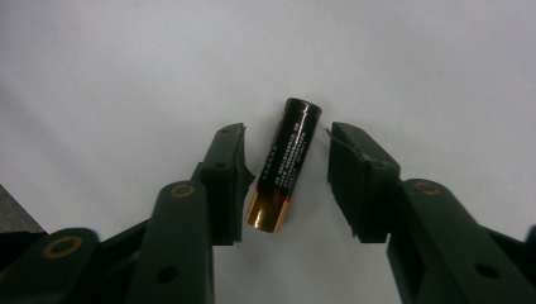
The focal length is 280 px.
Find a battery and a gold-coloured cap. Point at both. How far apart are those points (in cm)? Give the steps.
Battery: pixel (291, 142), depth ≈ 9.9 cm
Gold-coloured cap: pixel (268, 208), depth ≈ 10.2 cm
Difference in the image plane ≈ 2.6 cm
Depth difference = 10.2 − 9.9 = 0.3 cm
Distance = √(difference in the image plane² + depth difference²) = √(2.6² + 0.3²) = 2.6 cm
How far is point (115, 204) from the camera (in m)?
0.12
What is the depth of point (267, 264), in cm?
11.3
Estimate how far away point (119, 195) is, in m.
0.12
